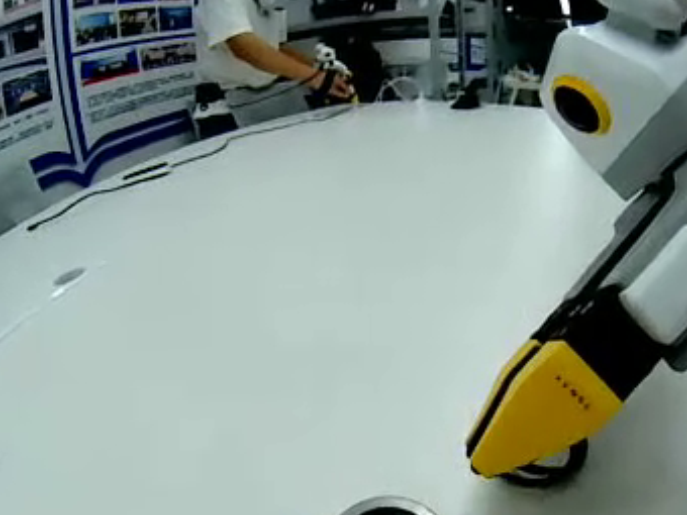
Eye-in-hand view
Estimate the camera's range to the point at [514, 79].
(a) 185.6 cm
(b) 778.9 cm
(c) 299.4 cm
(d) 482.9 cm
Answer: (d)
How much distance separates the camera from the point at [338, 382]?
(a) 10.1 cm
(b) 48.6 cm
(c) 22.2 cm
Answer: (c)
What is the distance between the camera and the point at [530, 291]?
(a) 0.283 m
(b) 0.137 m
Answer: (a)
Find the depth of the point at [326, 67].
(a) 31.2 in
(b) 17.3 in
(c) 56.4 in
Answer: (c)
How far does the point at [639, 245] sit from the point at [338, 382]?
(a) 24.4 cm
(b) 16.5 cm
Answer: (b)
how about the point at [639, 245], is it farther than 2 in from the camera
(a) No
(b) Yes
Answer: (b)
